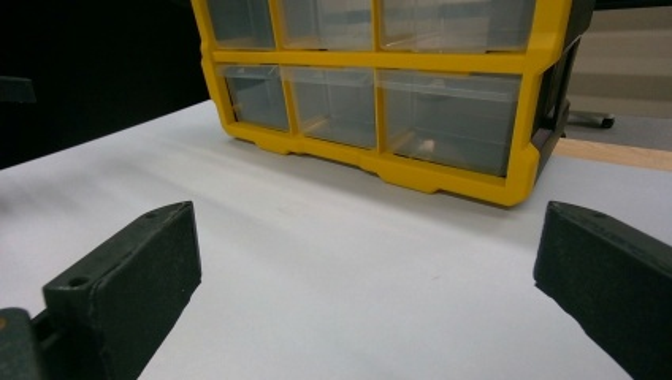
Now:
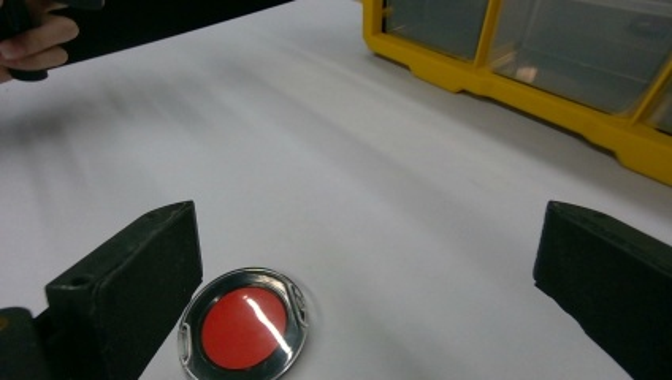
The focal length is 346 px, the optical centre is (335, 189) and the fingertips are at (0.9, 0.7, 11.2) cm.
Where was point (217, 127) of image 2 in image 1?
[94, 209]
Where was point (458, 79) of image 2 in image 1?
[284, 145]
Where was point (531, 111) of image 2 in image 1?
[330, 157]
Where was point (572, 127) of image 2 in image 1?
[352, 162]
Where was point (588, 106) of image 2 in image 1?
[356, 146]
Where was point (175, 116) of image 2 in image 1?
[56, 206]
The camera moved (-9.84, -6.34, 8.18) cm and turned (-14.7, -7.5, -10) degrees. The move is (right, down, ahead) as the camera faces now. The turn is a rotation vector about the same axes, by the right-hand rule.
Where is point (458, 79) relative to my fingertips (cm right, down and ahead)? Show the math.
Match in image 1: (284, 145)
Lens distortion: small
Without the rotation = (284, 145) rotated by (14.7, 7.5, 10) degrees = (345, 46)
Shift in x = 345 - 458 = -113 px
Pixels from centre = 345 - 335 = 10 px
Depth = (focal length * move right - pixels from centre * move ahead) / shift = (346 * (-9.84) - 10 * 8.18) / (-113) = (-3404.64 - 81.8) / (-113) = -3486.44 / (-113) = 30.9 cm
Right of the camera: about 11.1 cm
Down from the camera: about -9.8 cm
From the fingertips = (right, down, depth) - fingertips = (11.1, -9.8, 30.9) - (0.9, 0.7, 11.2) = (10.2, -10.5, 19.7) cm
Would closing now pinch that exact spot? no
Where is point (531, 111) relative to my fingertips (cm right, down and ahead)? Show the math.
Match in image 1: (330, 157)
Lens distortion: small
Without the rotation = (330, 157) rotated by (14.7, 7.5, 10) degrees = (391, 67)
Shift in x = 391 - 531 = -140 px
Pixels from centre = 391 - 335 = 56 px
Depth = (focal length * move right - pixels from centre * move ahead) / shift = (346 * (-9.84) - 56 * 8.18) / (-140) = (-3404.64 - 458.08) / (-140) = -3862.72 / (-140) = 27.6 cm
Right of the camera: about 15.8 cm
Down from the camera: about -6.3 cm
From the fingertips = (right, down, depth) - fingertips = (15.8, -6.3, 27.6) - (0.9, 0.7, 11.2) = (14.9, -7.0, 16.4) cm
Would closing now pinch that exact spot? no
